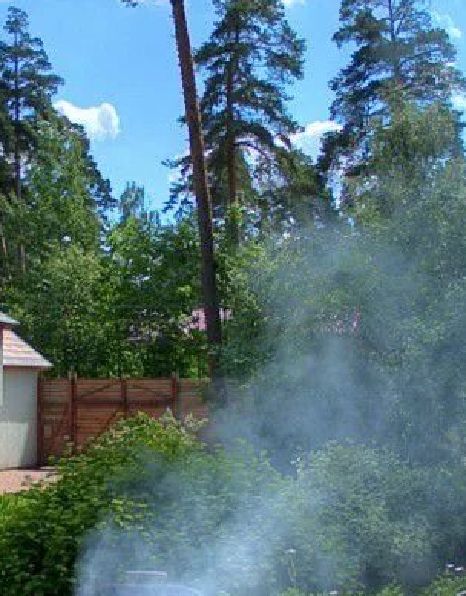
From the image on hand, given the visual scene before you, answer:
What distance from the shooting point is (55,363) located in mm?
34747

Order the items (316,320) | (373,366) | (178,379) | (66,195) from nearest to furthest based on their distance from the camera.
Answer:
(373,366)
(316,320)
(178,379)
(66,195)

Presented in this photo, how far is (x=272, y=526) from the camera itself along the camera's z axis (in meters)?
9.70

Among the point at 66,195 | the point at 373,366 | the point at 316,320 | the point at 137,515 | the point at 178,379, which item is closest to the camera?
the point at 137,515

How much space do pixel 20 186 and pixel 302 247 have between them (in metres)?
29.9

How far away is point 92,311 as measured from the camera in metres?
34.7

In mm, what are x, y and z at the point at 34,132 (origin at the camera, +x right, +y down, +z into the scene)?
(-8033, -6706, 45109)

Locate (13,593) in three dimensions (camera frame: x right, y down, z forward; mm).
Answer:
(-1823, 2444, 9390)

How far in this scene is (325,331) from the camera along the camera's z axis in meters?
16.8

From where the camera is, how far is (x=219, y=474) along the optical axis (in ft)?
33.2

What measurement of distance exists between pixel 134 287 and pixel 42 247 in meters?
6.40

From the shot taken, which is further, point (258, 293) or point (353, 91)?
point (353, 91)

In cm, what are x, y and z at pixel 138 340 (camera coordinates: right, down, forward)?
(-281, 127, 3359)

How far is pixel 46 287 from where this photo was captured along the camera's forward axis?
35.0m

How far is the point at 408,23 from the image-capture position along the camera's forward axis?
3339 centimetres

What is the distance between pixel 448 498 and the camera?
1194 cm

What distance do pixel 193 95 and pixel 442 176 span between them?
22.8 ft

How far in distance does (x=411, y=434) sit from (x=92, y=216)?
26.9 m

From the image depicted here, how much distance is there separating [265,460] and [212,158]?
2599 centimetres

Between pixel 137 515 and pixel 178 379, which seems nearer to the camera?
pixel 137 515

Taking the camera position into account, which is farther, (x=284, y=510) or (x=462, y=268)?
(x=462, y=268)

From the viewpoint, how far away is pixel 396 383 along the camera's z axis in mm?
13478

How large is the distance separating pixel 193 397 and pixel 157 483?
61.9ft
